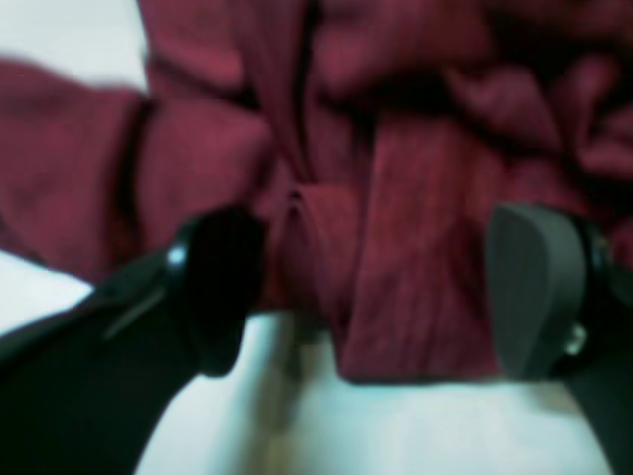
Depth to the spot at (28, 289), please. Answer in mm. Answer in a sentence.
The camera sees the spot at (28, 289) at a depth of 130mm.
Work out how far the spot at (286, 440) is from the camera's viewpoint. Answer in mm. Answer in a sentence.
By my estimate, the spot at (286, 440) is 117mm from the camera.
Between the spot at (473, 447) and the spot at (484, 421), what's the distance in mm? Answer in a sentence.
The real-world distance between the spot at (473, 447) and the spot at (484, 421) is approximately 8mm.
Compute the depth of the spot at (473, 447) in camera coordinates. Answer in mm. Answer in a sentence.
From the lens, the spot at (473, 447) is about 110mm away.
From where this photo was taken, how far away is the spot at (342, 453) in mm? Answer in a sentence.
The picture puts the spot at (342, 453) at a depth of 114mm.
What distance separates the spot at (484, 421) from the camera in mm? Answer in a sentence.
The depth of the spot at (484, 421) is 112mm.
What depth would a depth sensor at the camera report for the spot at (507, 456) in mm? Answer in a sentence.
In this image, the depth of the spot at (507, 456) is roughly 108mm.
